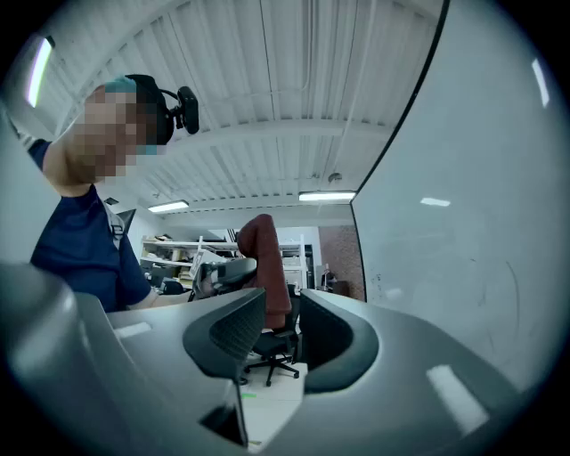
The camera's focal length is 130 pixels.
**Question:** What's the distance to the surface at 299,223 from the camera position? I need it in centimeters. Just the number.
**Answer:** 304.3

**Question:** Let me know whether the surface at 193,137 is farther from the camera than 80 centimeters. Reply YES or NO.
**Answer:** YES

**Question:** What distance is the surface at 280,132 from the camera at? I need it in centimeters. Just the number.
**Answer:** 126.2

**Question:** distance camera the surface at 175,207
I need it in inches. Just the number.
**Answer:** 91.6

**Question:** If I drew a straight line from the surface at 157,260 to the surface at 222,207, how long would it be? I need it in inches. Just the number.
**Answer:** 78.4

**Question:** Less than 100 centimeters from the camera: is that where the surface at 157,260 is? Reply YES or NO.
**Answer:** NO

